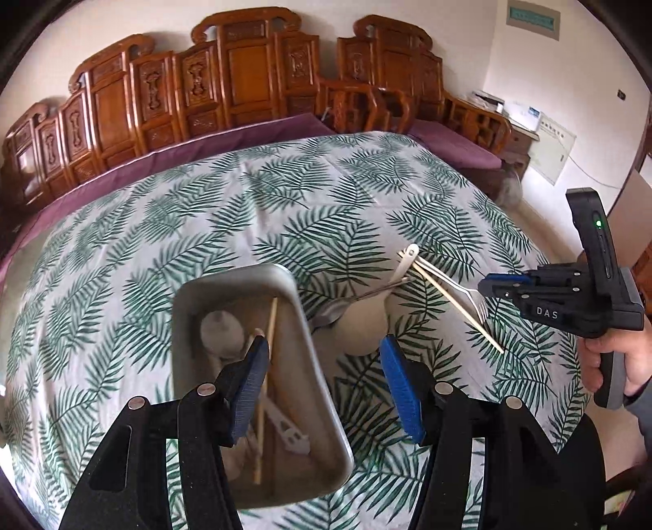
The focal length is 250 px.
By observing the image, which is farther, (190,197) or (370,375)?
(190,197)

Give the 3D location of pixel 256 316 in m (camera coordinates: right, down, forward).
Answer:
(-0.074, 0.042, 0.259)

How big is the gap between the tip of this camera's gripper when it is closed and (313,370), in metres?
0.11

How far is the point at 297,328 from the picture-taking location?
0.843 ft

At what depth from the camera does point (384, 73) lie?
3.316ft

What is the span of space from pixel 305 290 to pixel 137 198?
45.1cm

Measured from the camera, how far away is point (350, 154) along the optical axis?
53.2 centimetres

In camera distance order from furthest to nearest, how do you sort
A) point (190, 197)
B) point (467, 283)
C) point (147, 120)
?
point (147, 120) > point (190, 197) > point (467, 283)

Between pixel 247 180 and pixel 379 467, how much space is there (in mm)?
484

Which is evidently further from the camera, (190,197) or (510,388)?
(190,197)

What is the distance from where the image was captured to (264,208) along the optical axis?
1.261 feet

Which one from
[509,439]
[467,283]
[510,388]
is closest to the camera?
[509,439]

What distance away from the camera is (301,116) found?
1.02 meters

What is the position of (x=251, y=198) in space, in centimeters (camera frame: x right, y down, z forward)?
(-12.7, -13.5, 39.9)

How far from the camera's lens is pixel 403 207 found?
0.41 meters

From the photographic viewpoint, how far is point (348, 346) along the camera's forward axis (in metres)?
0.25

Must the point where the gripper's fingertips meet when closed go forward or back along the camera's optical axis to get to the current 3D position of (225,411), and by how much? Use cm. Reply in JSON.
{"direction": "back", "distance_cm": 5.8}

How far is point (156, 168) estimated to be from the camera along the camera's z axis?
2.407ft

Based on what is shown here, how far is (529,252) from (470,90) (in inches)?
67.96

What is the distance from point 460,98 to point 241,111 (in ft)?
4.34

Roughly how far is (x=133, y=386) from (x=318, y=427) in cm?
20.7

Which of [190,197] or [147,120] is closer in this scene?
[190,197]

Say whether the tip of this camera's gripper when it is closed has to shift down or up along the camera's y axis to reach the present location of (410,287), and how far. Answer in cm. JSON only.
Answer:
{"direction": "up", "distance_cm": 2.2}

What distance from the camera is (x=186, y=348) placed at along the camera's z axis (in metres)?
0.20

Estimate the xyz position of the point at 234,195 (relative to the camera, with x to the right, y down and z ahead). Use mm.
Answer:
(-163, -146, 408)

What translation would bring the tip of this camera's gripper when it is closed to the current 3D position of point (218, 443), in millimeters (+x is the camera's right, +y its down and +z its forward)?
(-33, 17, -71)

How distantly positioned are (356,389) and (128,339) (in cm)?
27.3
